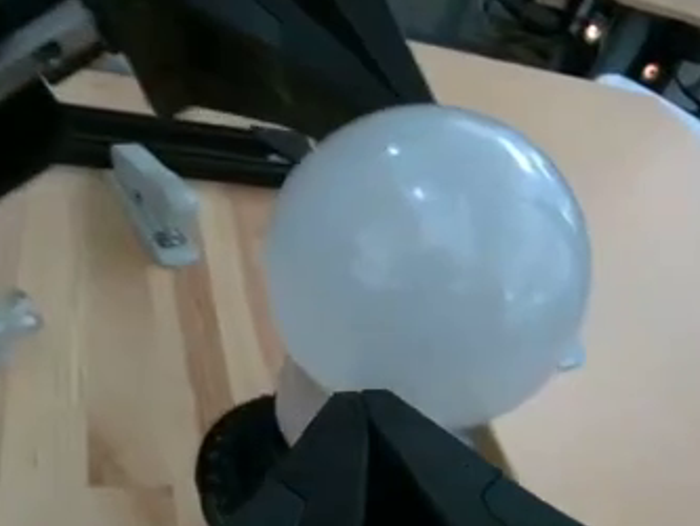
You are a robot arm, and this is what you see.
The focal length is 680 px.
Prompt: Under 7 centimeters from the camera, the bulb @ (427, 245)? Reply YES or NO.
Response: NO

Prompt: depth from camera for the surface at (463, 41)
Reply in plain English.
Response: The estimated depth of the surface at (463, 41) from the camera is 344.5 centimeters.

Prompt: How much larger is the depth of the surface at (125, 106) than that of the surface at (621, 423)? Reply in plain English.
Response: Measured from the camera, the surface at (125, 106) sits behind the surface at (621, 423) by 13.4 centimeters.

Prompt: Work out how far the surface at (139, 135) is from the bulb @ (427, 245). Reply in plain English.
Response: distance from the surface at (139, 135) to the bulb @ (427, 245) is roughly 54.5 centimeters

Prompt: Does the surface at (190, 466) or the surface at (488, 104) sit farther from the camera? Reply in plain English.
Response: Seen from the camera, of the surface at (190, 466) and the surface at (488, 104) the further one is the surface at (488, 104).

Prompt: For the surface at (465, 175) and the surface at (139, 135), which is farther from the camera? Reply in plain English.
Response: Depth comparison of the surface at (465, 175) and the surface at (139, 135): the farther is the surface at (139, 135).

